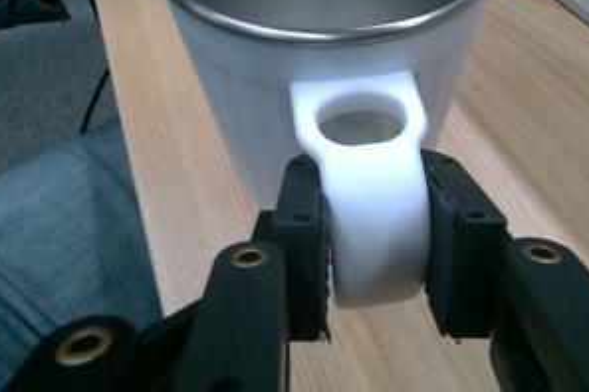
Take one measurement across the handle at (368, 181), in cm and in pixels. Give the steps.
Real size ≈ 4.4 cm
Opposite edges: (354, 79), (386, 301)
Size in pixels = √((386 − 354)² + (301 − 79)²) = 224 px
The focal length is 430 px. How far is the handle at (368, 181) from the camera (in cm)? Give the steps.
Depth = focal length × real size / size in pixels = 430 × 4.4 / 224 = 8.4 cm
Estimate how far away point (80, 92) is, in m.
1.074
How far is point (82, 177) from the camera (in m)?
0.290
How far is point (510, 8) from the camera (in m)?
0.248
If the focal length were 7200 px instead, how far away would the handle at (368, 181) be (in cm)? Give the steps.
Depth = focal length × real size / size in pixels = 7200 × 4.4 / 224 = 141.4 cm
